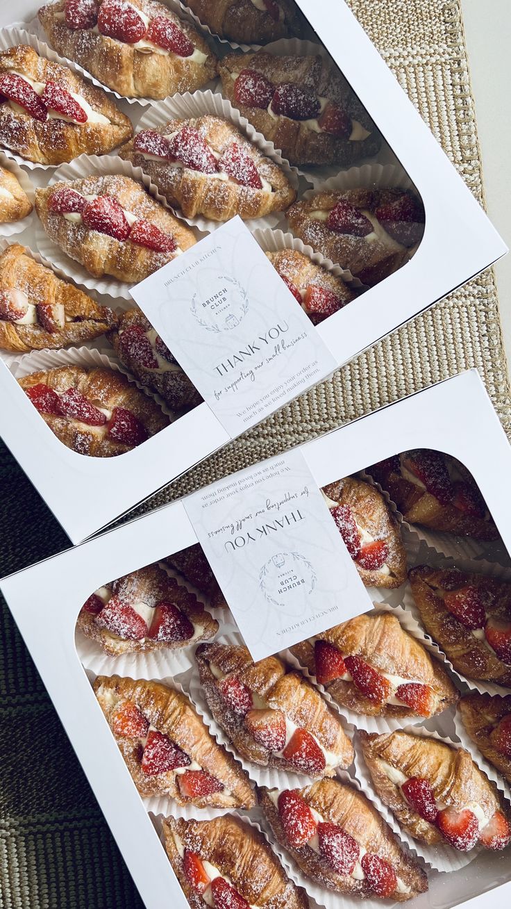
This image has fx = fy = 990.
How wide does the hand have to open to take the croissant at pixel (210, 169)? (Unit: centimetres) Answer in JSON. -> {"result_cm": 6.1}
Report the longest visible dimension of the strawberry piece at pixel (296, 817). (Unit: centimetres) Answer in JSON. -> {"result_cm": 3.4}
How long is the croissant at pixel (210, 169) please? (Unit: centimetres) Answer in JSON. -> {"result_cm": 10.3}
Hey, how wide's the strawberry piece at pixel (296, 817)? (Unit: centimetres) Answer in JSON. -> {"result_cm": 1.8}
